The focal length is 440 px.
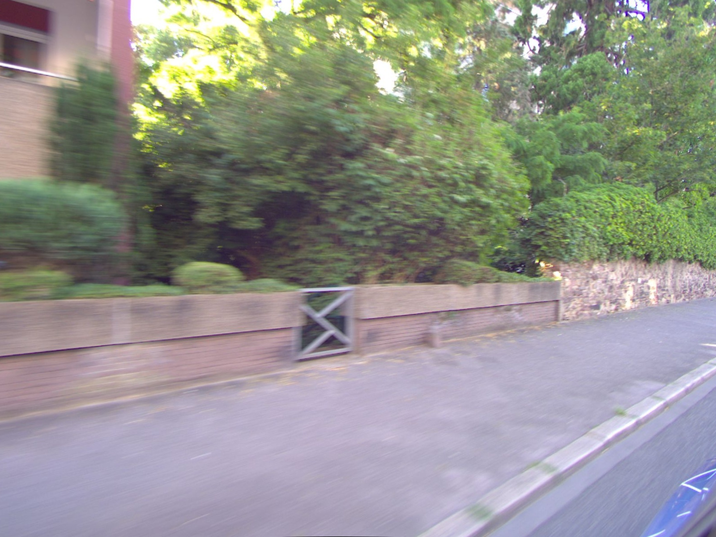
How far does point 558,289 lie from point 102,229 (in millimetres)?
8930

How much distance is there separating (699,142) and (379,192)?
1706 cm

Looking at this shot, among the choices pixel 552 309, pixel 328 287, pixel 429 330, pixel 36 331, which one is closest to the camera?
pixel 36 331

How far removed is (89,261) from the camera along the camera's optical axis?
468 centimetres

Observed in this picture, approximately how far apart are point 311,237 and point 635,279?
10.7 meters

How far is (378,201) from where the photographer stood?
6053 millimetres

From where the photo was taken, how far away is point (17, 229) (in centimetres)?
336

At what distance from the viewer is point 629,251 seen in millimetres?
12413

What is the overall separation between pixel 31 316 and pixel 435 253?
17.9 ft

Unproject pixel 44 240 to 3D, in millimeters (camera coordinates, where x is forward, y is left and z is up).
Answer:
(3522, 2563, 224)

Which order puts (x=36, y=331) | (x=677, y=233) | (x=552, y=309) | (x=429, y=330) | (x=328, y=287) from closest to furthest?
(x=36, y=331)
(x=328, y=287)
(x=429, y=330)
(x=552, y=309)
(x=677, y=233)

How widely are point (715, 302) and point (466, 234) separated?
1371cm

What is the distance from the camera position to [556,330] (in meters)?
8.71

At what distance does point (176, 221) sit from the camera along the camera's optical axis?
261 inches

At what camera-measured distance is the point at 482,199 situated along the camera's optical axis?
696 centimetres

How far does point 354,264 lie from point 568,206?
589 centimetres

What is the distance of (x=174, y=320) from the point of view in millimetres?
4208

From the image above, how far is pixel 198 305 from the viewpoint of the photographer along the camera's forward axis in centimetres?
438

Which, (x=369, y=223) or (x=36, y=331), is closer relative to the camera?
(x=36, y=331)

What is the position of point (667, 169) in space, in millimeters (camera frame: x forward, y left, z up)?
(16342, -11049, 3418)

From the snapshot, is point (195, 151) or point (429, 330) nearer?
point (195, 151)

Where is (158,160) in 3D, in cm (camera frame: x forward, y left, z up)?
(694, 319, 166)

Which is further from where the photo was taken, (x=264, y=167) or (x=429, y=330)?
(x=429, y=330)
